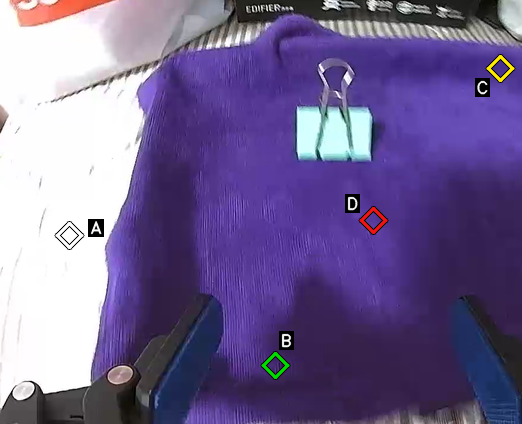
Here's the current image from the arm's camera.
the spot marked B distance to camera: 0.158m
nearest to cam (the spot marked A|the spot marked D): the spot marked D
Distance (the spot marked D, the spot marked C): 0.152m
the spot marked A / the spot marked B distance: 0.150m
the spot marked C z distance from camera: 0.204m
